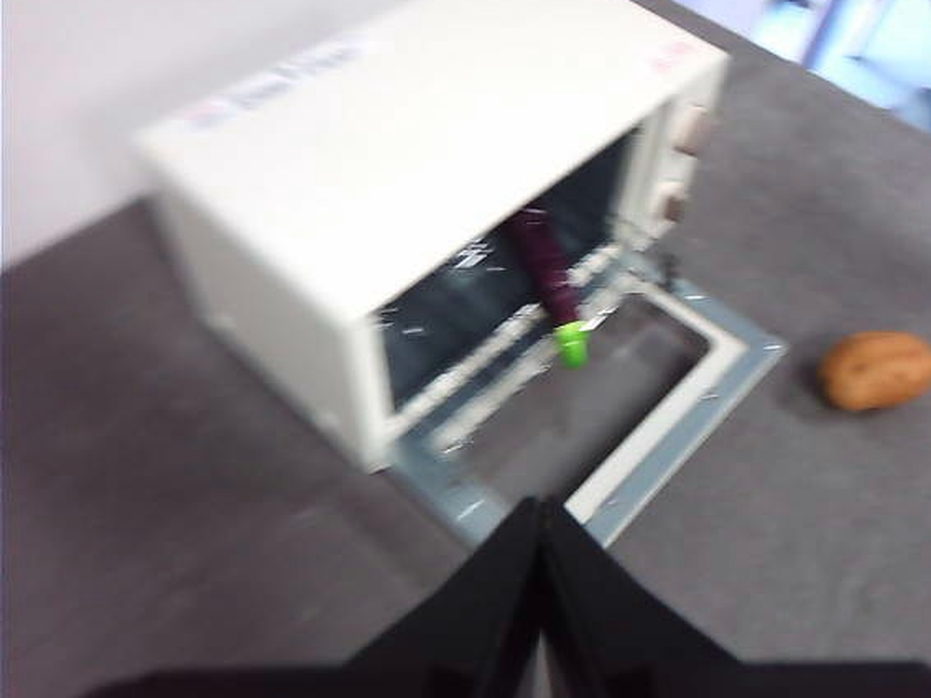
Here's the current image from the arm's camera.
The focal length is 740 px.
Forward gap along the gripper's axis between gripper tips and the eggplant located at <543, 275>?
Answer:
About 426 mm.
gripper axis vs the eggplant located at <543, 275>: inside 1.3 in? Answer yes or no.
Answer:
No.
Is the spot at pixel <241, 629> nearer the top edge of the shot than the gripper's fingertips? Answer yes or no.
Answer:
No.
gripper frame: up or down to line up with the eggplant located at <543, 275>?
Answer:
Down.
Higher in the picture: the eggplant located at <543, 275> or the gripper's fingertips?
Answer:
The eggplant located at <543, 275>.
